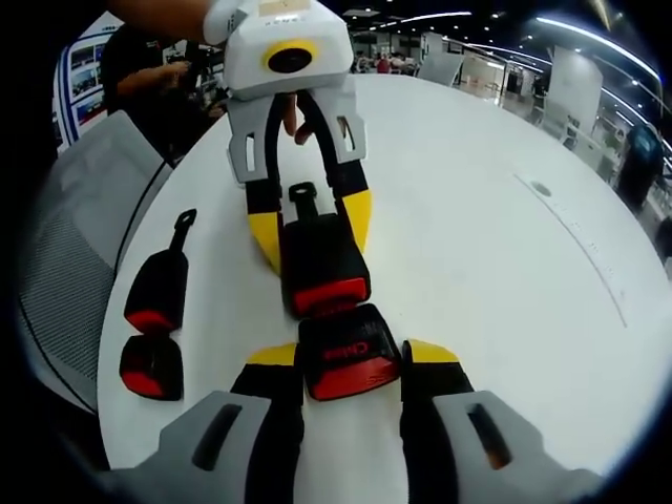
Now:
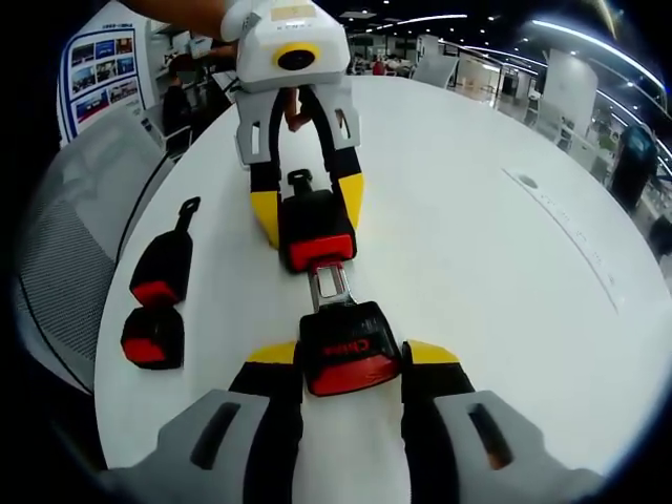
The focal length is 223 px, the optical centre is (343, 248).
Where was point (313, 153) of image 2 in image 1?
[315, 163]
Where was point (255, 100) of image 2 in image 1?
[248, 108]
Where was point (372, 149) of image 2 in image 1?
[378, 154]
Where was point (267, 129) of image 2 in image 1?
[262, 141]
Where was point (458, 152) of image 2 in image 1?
[468, 157]
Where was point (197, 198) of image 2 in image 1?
[194, 211]
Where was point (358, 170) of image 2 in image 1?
[365, 187]
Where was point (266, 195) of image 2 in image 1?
[264, 217]
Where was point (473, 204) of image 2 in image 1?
[486, 217]
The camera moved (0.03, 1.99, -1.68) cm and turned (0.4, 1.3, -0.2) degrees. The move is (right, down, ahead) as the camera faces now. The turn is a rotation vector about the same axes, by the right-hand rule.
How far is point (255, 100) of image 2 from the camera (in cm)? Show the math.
Match in image 1: (248, 108)
Lens distortion: too large to triangulate
Depth ≈ 13.4 cm
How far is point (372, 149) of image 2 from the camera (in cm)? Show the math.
Match in image 1: (378, 154)
Lens distortion: too large to triangulate
Depth ≈ 32.3 cm
